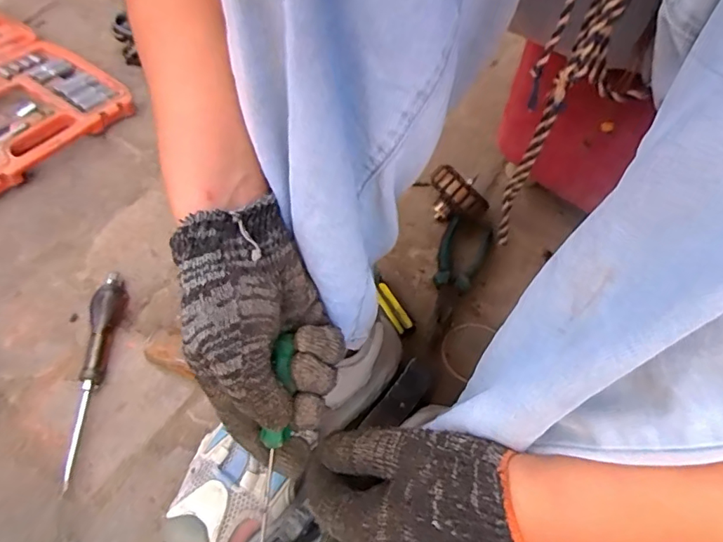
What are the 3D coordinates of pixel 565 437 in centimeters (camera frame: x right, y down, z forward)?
(10.0, 8.2, 24.3)

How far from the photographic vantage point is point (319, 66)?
215 mm

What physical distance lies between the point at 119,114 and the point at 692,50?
676 millimetres

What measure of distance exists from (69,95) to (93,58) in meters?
0.117

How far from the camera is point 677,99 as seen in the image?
18.6 centimetres

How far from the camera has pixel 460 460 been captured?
25.0 cm

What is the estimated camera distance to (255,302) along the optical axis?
0.834 feet

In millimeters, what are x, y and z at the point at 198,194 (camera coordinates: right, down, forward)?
(-85, -39, 265)

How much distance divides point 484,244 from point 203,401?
35.5 centimetres

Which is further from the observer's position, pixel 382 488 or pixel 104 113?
pixel 104 113

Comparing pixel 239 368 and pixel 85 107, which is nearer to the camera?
pixel 239 368

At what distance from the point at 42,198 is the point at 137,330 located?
0.716 ft

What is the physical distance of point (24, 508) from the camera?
0.420 m

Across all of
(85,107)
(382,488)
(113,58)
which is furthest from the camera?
(113,58)

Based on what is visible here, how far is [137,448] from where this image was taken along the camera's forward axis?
0.452 metres

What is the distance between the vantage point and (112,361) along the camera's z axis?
49.3 cm

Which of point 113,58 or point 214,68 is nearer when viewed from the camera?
point 214,68

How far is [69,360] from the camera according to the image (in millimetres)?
495

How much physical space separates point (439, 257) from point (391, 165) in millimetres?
321

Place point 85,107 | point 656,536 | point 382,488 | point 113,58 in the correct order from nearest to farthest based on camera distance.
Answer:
point 656,536 → point 382,488 → point 85,107 → point 113,58

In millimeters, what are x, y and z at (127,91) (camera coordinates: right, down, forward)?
(-312, -239, 687)

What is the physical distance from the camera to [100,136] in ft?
2.196

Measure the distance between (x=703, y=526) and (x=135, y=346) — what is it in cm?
48.0
